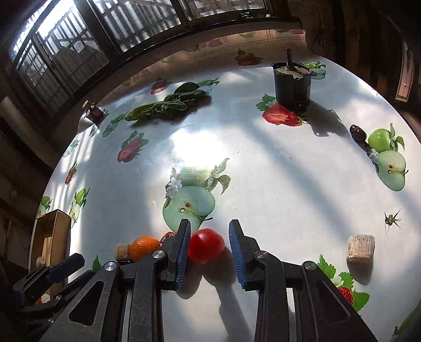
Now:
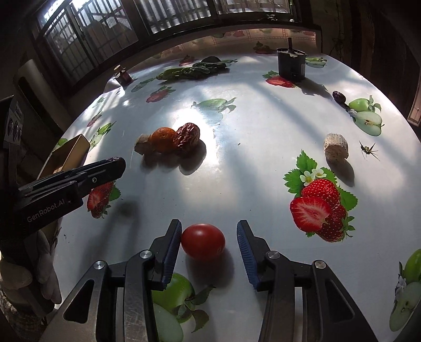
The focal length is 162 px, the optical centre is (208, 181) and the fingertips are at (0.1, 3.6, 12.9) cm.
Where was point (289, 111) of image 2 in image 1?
[303, 179]
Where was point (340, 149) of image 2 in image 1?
[367, 259]
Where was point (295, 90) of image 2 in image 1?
[304, 131]
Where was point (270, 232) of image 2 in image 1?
out of view
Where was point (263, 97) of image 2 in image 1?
[265, 153]
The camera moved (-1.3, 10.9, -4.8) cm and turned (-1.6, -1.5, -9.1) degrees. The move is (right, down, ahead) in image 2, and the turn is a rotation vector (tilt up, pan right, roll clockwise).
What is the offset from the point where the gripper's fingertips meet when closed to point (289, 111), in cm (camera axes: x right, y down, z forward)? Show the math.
Same point in image 1: (303, 179)
Lens distortion: too large to triangulate
Depth ≈ 19.2 cm
Right of the camera ≈ 11.4 cm
Down from the camera ≈ -10.0 cm
Offset = (right, down, depth) - fingertips = (11.4, -10.0, 19.2) - (0.1, 3.6, 12.9) = (11.3, -13.6, 6.3) cm
Would closing now pinch that exact spot? no
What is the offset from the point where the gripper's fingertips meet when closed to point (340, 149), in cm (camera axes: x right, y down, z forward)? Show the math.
Same point in image 1: (367, 259)
Lens distortion: too large to triangulate
Depth ≈ 11.5 cm
Right of the camera ≈ 12.8 cm
Down from the camera ≈ -3.1 cm
Offset = (right, down, depth) - fingertips = (12.8, -3.1, 11.5) - (0.1, 3.6, 12.9) = (12.7, -6.7, -1.4) cm
Would closing now pinch that exact spot? no
